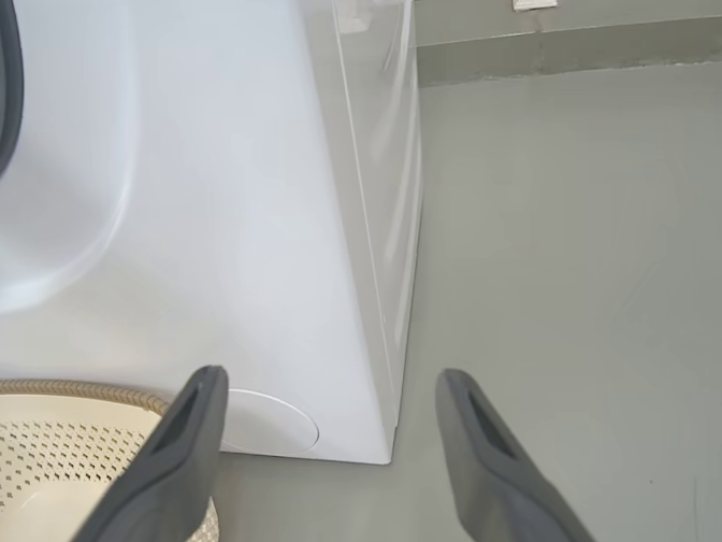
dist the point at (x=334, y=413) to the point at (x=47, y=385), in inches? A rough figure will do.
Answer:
9 in
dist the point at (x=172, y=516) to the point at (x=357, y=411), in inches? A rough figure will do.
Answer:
13 in
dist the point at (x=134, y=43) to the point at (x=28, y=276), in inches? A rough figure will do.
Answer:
9 in
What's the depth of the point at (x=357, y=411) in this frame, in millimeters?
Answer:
383 mm
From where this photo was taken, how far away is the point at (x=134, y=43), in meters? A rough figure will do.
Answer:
0.21 m
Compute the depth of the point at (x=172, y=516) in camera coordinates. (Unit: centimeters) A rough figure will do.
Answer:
7 cm
